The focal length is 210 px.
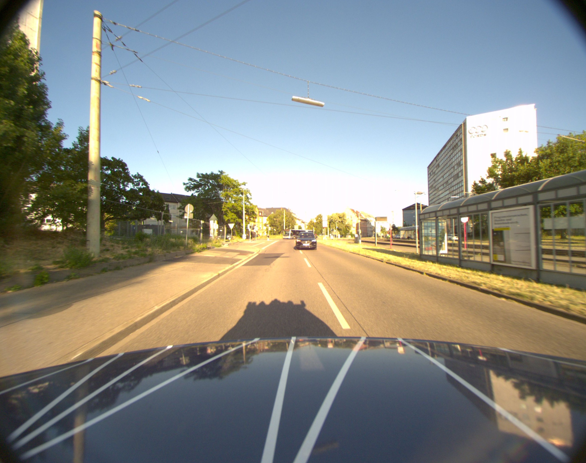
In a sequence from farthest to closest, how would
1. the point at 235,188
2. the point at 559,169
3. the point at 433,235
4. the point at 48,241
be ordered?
1. the point at 235,188
2. the point at 559,169
3. the point at 433,235
4. the point at 48,241

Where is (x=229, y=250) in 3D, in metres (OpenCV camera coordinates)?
(-5.13, 1.53, 16.45)

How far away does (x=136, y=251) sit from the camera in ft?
31.9

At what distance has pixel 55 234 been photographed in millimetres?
8130

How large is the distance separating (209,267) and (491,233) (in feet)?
36.4

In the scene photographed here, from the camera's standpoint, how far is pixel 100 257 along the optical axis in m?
8.09

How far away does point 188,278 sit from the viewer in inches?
278

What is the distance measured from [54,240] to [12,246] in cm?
128

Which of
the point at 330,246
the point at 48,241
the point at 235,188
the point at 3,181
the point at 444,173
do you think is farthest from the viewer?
the point at 444,173

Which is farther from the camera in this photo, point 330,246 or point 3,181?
point 330,246

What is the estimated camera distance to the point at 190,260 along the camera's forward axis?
11098 millimetres

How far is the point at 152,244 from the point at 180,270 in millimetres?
4746

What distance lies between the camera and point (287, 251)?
17.9 m

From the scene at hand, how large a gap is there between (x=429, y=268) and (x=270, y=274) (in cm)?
675

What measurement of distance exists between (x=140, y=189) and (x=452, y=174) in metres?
80.4

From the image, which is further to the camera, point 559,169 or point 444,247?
point 559,169

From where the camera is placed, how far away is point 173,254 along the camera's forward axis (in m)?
11.1

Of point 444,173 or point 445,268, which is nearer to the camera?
point 445,268

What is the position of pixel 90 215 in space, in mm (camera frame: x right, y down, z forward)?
(-7396, -592, 7557)

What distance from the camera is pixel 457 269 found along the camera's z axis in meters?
8.63

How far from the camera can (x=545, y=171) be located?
105ft

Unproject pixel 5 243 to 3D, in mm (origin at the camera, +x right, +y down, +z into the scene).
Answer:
(-9224, 381, 6648)

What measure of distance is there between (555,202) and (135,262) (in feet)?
45.4
